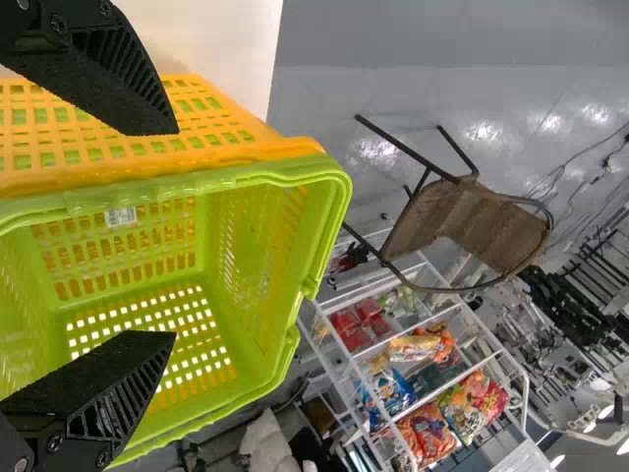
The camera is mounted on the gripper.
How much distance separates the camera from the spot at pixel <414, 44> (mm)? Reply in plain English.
The spot at pixel <414, 44> lies at roughly 1461 mm from the camera.
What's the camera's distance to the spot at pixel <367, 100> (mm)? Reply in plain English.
The camera sees the spot at pixel <367, 100> at a depth of 1551 mm.
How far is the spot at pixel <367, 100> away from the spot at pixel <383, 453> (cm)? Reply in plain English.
The estimated distance from the spot at pixel <383, 453> to the spot at pixel <367, 100> is 144.2 cm.
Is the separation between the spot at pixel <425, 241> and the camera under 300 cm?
Yep
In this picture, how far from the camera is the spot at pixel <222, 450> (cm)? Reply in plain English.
The distance between the lens and the spot at pixel <222, 450> is 327.6 cm.
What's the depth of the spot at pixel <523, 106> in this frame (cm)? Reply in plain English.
The spot at pixel <523, 106> appears at a camera distance of 220.3 cm.
